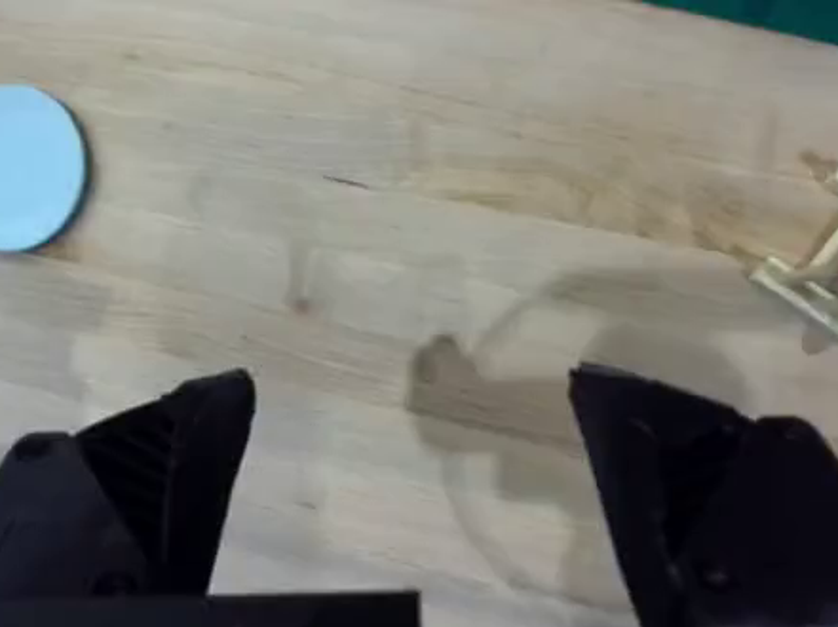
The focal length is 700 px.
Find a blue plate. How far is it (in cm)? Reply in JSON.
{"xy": [8, 152], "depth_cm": 48.1}
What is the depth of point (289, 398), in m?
0.454
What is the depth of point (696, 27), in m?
0.411
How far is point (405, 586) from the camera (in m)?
0.441
